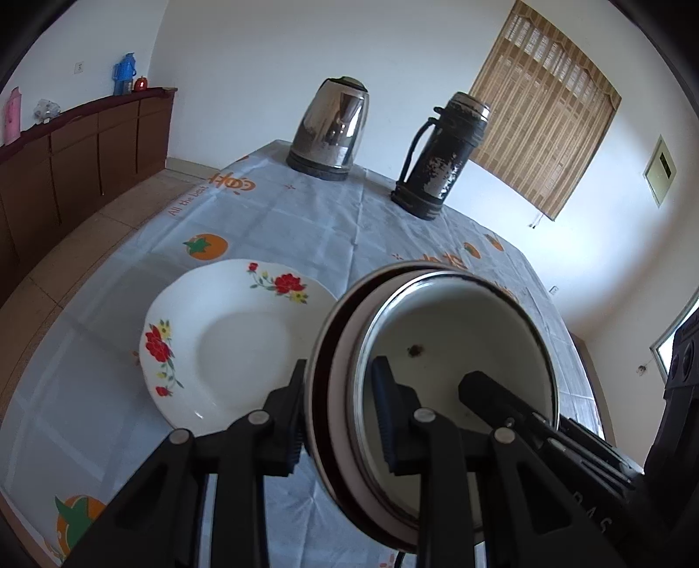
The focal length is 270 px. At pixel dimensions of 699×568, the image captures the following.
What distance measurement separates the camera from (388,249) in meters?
0.443

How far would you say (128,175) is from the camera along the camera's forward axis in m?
1.422

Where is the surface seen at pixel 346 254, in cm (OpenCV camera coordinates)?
(0.6, -6.6, 38.7)

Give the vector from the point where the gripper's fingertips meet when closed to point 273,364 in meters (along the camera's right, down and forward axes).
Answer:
(-0.058, 0.021, 0.087)

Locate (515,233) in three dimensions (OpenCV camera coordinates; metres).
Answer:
(1.447, -0.549, 1.834)

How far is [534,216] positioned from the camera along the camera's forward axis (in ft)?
5.573

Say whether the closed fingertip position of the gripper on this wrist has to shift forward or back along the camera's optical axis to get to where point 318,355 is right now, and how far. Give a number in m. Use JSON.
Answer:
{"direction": "back", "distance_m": 0.049}

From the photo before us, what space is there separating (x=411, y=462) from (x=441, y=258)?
1.587 feet

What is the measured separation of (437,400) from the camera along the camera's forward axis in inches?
5.38

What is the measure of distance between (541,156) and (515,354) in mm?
2194

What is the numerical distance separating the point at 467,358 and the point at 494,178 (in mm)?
2044

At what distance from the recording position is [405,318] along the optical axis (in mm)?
121

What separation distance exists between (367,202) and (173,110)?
88.51 inches

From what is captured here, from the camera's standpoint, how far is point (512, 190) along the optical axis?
5.335 ft

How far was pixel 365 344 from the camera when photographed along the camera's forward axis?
3.24 inches

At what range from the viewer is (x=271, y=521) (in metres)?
0.138

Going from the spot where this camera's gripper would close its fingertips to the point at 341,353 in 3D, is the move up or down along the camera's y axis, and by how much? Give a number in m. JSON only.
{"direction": "up", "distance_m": 0.018}

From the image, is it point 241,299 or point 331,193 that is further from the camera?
point 331,193

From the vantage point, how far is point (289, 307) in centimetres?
24.6

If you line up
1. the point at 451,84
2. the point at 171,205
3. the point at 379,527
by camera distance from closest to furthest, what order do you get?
the point at 379,527 → the point at 171,205 → the point at 451,84

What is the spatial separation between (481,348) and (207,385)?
190 mm

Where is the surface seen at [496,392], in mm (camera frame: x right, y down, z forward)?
(74, 45, 106)

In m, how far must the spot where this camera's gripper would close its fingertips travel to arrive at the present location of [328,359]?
0.052

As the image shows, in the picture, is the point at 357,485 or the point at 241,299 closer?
the point at 357,485

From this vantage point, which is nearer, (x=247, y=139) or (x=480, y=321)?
(x=480, y=321)

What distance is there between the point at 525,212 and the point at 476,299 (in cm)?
223.7

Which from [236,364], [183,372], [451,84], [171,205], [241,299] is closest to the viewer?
[183,372]
